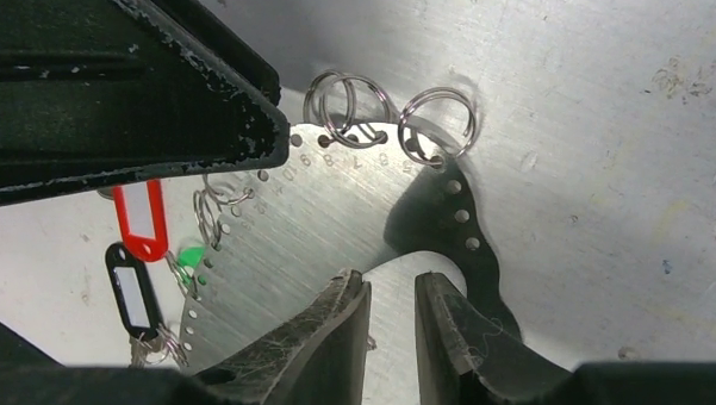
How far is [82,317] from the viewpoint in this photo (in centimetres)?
27.3

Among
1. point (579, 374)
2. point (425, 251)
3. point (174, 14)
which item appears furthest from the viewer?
point (425, 251)

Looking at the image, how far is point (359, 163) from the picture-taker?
0.172m

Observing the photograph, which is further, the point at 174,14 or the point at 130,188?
the point at 130,188

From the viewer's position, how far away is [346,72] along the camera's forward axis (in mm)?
164

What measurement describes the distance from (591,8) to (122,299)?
228 millimetres

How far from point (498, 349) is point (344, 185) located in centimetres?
10.2

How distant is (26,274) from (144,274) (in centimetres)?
9.0

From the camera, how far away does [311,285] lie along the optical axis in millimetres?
198

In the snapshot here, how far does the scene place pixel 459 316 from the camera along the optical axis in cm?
10.0

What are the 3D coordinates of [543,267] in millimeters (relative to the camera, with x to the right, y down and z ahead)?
(57, 20, 155)

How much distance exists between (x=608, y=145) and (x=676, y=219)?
27mm

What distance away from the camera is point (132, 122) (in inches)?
4.38

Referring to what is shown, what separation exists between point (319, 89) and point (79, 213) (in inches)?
5.66

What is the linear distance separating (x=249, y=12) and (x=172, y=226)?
0.096 m

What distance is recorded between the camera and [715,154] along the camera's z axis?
0.409ft

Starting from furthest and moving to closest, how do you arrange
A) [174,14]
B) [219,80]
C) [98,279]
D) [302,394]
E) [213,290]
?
1. [98,279]
2. [213,290]
3. [174,14]
4. [219,80]
5. [302,394]

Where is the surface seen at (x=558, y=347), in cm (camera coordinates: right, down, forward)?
(6.5, 4.7, 16.1)

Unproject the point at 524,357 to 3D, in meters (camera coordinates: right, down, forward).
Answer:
(0.026, 0.025, 0.079)

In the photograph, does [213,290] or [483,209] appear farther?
[213,290]

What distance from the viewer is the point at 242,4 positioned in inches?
6.80

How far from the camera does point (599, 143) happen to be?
0.448 ft

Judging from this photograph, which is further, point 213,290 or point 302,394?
point 213,290
